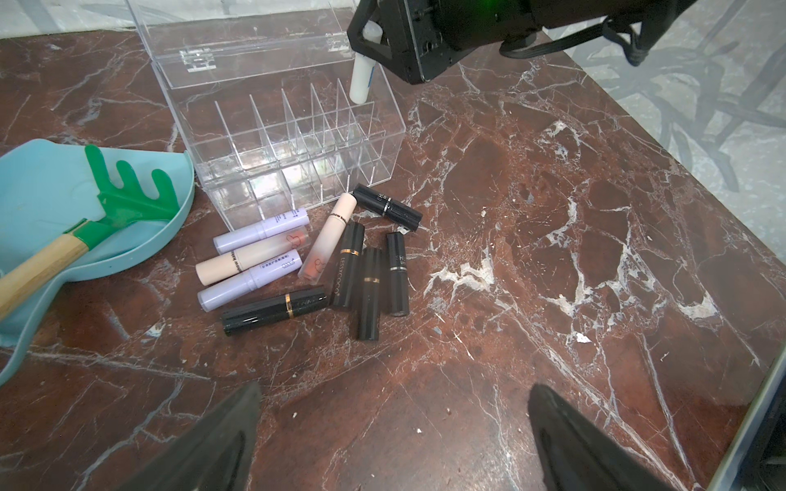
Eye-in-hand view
Taken left-right from the claw, the white lipstick at (361, 80) is located 3 cm left.
The white lipstick at (361, 80) lies ahead of the gripper tips, along the gripper axis, by 24 cm.
From the hand camera's perspective, the white lipstick at (361, 80) is offset from the gripper centerline by 10 cm up.
